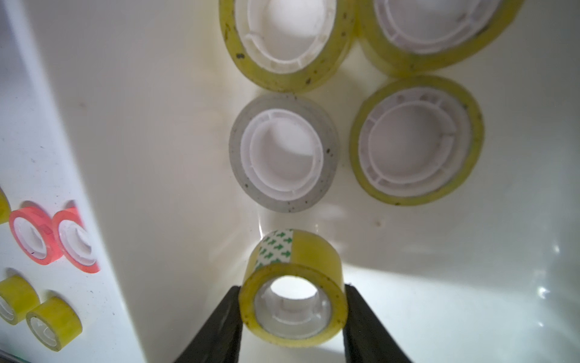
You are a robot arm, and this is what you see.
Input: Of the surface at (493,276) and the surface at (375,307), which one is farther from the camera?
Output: surface at (375,307)
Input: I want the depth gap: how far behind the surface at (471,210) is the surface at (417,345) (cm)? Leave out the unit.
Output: 2.6
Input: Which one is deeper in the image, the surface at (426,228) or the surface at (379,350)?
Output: surface at (426,228)
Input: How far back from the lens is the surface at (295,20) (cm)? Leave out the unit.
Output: 8.0
